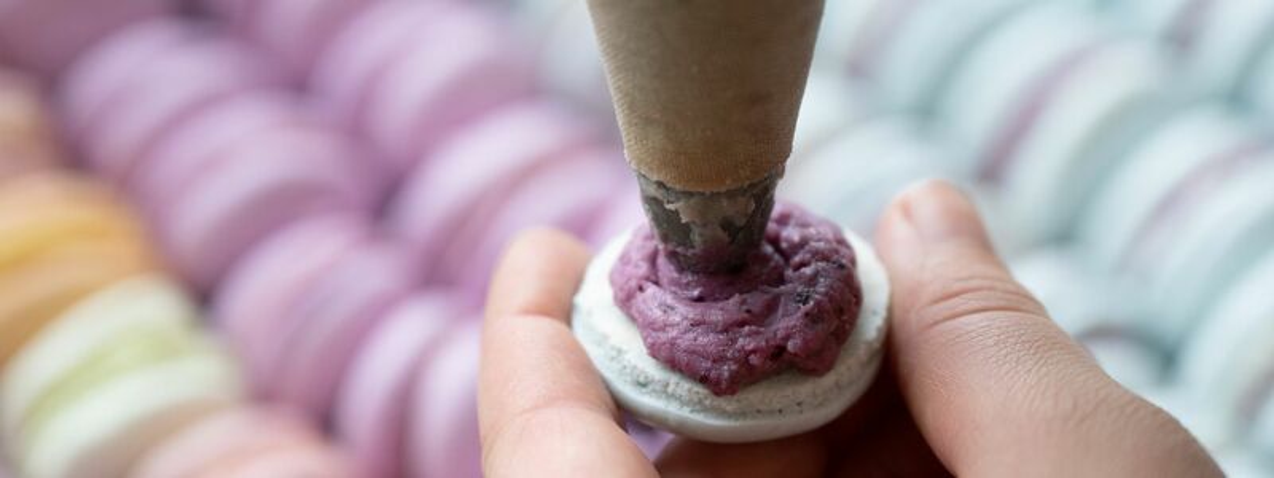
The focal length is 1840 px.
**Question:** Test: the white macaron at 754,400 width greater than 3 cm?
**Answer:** yes

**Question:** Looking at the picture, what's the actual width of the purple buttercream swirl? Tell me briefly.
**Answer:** roughly 3.4 cm

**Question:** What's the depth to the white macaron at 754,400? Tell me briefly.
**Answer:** Roughly 26.1 cm from the viewpoint.

